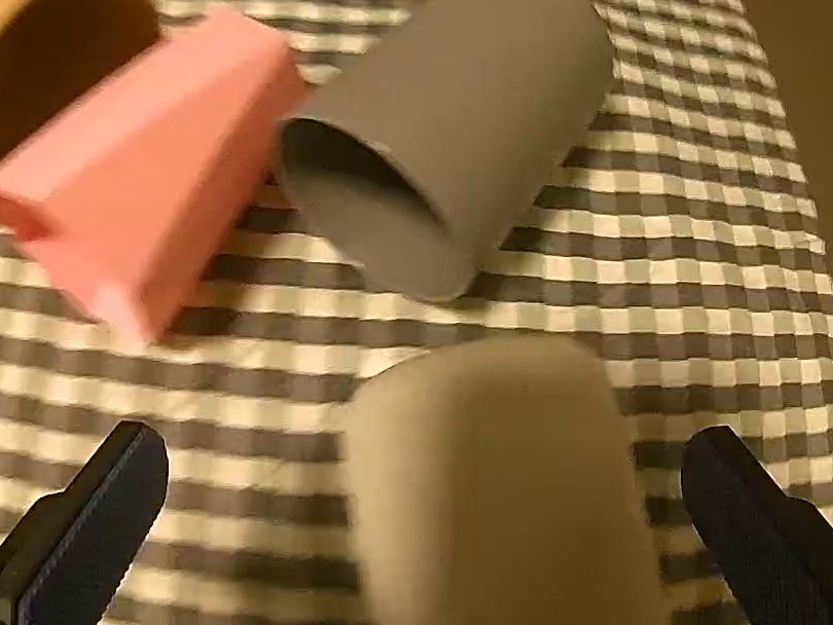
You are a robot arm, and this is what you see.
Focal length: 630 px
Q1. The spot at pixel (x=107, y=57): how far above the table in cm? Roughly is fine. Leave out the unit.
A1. 4

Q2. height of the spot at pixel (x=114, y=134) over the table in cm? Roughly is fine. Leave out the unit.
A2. 6

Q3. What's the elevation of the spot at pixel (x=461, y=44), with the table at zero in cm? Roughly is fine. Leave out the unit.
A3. 7

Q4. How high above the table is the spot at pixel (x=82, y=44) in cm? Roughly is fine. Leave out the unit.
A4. 4

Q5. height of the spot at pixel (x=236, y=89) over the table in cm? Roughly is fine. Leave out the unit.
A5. 5

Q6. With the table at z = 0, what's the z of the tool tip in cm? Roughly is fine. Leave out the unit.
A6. 6

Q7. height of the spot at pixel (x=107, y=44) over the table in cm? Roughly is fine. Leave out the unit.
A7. 4

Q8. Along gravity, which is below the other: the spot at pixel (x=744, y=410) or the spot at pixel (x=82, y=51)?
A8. spot at pixel (x=744, y=410)

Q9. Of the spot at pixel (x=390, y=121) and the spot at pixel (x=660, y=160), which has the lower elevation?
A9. spot at pixel (x=660, y=160)

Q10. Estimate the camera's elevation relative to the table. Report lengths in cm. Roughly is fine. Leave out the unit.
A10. 19

